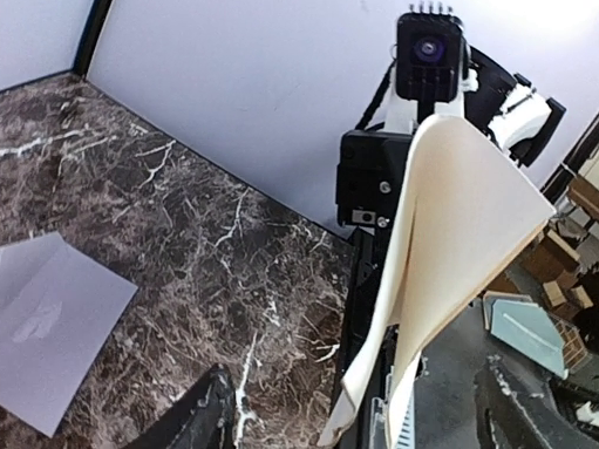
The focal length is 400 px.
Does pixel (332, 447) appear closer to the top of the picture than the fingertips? no
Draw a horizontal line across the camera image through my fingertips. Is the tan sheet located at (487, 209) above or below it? above
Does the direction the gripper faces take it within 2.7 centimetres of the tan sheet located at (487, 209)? no
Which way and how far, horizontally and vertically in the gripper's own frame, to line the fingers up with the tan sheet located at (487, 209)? right by 3.8 centimetres, up by 3.1 centimetres
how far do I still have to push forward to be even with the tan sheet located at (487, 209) 3.5 centimetres
